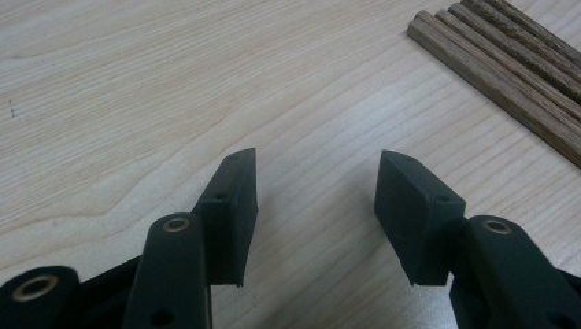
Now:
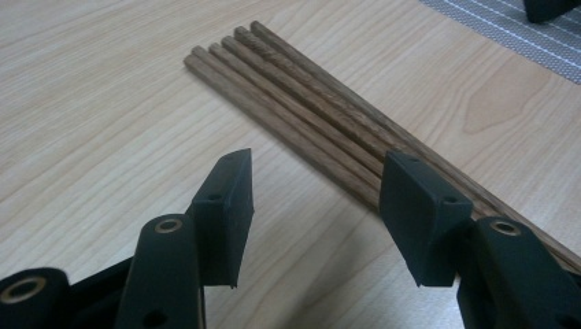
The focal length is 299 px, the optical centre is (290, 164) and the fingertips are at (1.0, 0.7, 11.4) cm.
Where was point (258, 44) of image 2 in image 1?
[497, 16]
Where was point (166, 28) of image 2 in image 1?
out of view
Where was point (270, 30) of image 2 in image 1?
[506, 1]
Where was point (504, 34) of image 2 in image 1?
out of view
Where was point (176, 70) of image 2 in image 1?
[393, 34]
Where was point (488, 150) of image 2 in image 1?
out of view
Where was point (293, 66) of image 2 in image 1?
[547, 47]
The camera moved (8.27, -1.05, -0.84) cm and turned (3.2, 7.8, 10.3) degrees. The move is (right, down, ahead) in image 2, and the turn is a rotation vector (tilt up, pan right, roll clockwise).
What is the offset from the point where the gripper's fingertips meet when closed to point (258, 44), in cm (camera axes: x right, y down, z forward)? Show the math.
In image 1: (497, 16)
Lens distortion: small
Corrected for the turn = (497, 16) rotated by (-3.2, -7.8, -10.3) degrees = (413, 18)
Disparity in x = 413 - 258 = 155 px
Pixels from centre = 413 - 290 = 123 px
Depth = (focal length * move right - pixels from centre * move ahead) / disparity = (299 * 8.27 - 123 * (-0.84)) / 155 = (2472.73 - (-103.32)) / 155 = 2576.05 / 155 = 16.6 cm
Right of the camera = (x - centre x) * depth / focal length = (258 - 290) * 16.6 / 299 = -1.8 cm
Down from the camera = (y - centre y) * depth / focal length = (44 - 164) * 16.6 / 299 = -6.7 cm
Offset = (right, down, depth) - fingertips = (-1.8, -6.7, 16.6) - (1.0, 0.7, 11.4) = (-2.8, -7.4, 5.2) cm
Between the fingers? no
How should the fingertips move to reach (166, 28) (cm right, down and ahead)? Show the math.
In image 1: out of view, so can't triangulate
Estimated depth ≈ 18.2 cm
Right of the camera = (x - centre x) * depth / focal length = (166 - 290) * 18.2 / 299 = -7.5 cm
Down from the camera = (y - centre y) * depth / focal length = (28 - 164) * 18.2 / 299 = -8.3 cm
Offset = (right, down, depth) - fingertips = (-7.5, -8.3, 18.2) - (1.0, 0.7, 11.4) = (-8.5, -9.0, 6.8) cm
Between the fingers? no
